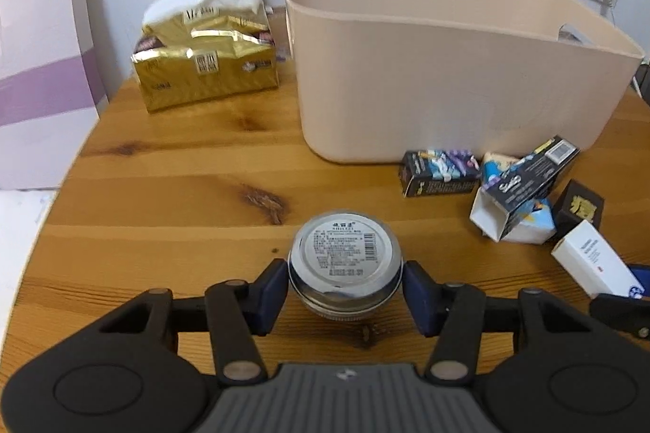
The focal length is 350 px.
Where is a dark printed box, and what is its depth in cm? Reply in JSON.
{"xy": [441, 173], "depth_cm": 23.0}
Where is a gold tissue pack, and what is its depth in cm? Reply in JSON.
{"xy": [204, 64], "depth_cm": 28.6}
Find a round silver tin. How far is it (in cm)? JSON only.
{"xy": [345, 260], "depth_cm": 14.2}
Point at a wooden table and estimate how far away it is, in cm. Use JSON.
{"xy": [180, 196], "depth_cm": 23.6}
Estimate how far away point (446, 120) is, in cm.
22.3
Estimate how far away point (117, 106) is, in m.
0.315
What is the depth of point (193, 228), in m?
0.218
